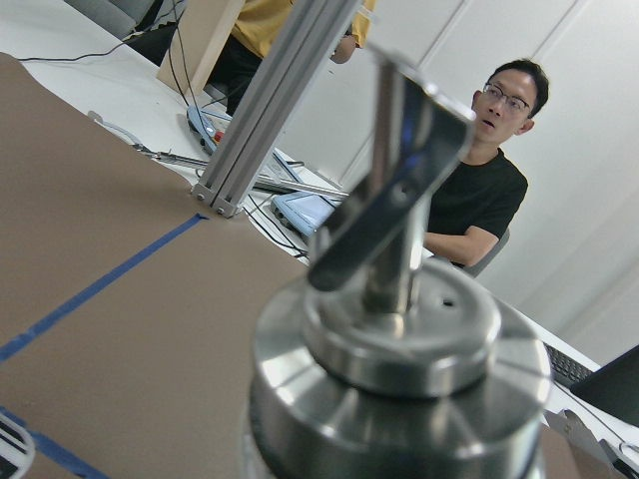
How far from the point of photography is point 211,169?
0.603 m

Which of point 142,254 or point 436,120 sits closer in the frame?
point 436,120

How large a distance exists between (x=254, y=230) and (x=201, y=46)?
29.96 inches

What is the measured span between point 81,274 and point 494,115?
124.7 cm

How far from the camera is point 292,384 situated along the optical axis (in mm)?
130

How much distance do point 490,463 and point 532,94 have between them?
141.3cm

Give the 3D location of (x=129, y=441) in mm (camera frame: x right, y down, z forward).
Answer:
(-134, 143, 323)

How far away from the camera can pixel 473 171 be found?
4.820ft

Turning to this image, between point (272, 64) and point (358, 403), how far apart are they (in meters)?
0.486

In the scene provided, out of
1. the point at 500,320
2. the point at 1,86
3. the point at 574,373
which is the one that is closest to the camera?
the point at 500,320

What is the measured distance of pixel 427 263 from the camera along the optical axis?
0.540 feet

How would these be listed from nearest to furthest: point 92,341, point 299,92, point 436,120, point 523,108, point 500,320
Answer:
point 436,120 < point 500,320 < point 92,341 < point 299,92 < point 523,108

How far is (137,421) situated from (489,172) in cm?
135.4

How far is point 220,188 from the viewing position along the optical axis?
610 mm

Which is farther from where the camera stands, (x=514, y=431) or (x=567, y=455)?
(x=567, y=455)

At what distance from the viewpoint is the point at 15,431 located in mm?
268

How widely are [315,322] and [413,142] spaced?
5.9 centimetres

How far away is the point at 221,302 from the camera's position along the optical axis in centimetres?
49.4

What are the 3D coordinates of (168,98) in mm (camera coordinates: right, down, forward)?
(-383, -351, 1160)

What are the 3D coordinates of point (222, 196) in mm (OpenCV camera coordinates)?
(-131, -56, 614)

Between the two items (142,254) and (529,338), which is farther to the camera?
(142,254)

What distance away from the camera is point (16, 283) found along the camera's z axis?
0.374 meters

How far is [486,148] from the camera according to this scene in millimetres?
1424
